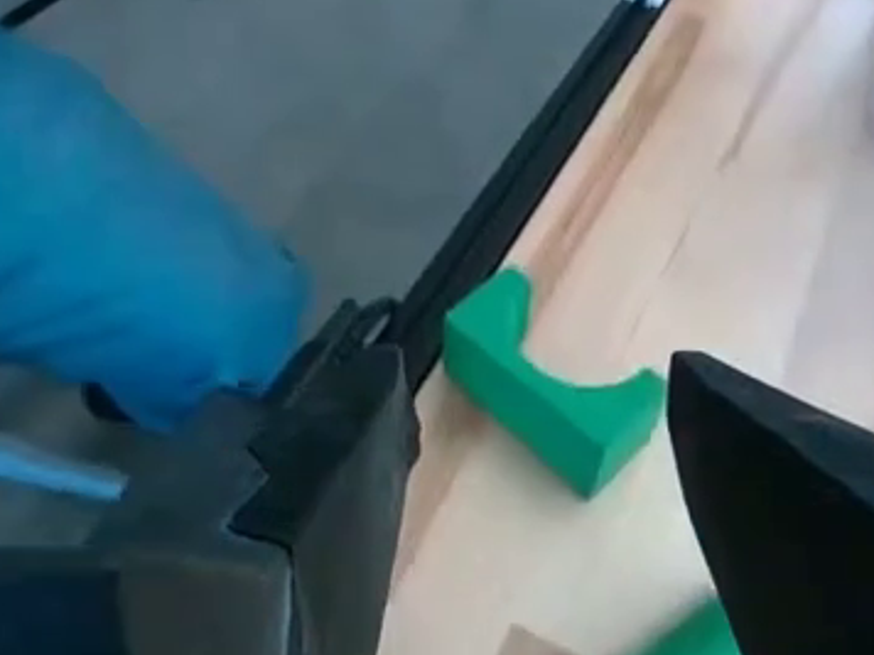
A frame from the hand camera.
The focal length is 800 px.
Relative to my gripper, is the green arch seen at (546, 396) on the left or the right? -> Right
